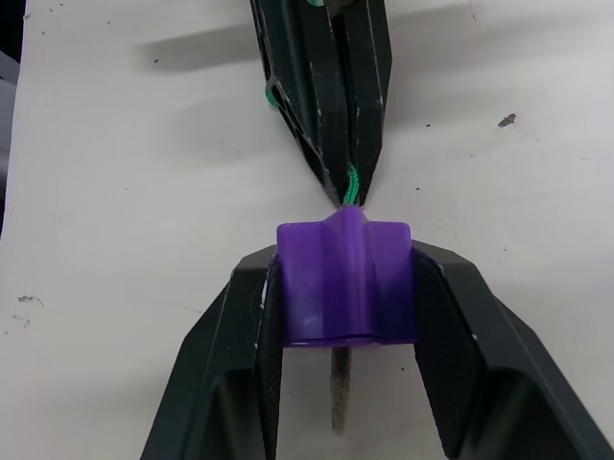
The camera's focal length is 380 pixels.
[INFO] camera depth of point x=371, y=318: 3 inches
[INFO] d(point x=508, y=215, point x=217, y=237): 3 inches
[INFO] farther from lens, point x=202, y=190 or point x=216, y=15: point x=216, y=15
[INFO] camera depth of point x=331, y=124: 4 inches
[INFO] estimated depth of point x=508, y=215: 4 inches
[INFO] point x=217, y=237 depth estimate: 4 inches
